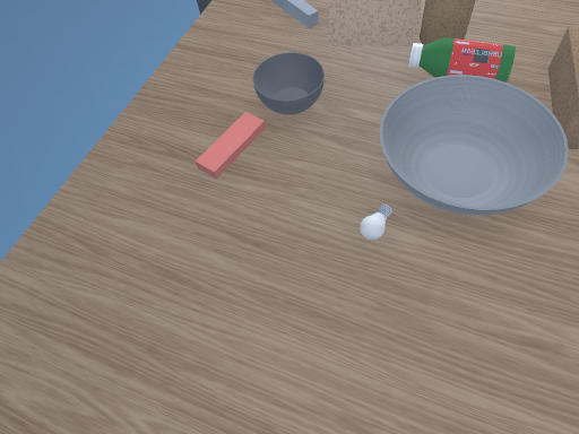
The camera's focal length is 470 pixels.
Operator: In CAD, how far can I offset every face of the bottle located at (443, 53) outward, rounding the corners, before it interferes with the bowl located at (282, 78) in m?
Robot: 0.119
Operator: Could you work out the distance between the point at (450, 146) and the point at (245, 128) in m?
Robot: 0.253
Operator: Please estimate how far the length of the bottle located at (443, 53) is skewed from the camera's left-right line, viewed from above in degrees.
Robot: 17
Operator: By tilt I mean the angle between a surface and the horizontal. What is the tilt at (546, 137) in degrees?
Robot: 65
